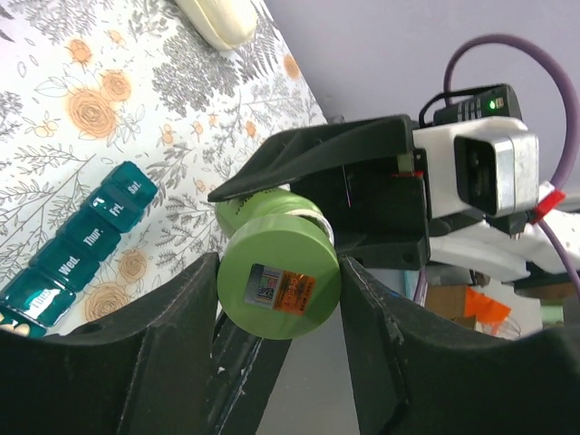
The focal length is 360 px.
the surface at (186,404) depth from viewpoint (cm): 9.9
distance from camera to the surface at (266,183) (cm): 20.9
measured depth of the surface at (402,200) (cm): 22.6
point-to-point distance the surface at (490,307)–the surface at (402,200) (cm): 229.1
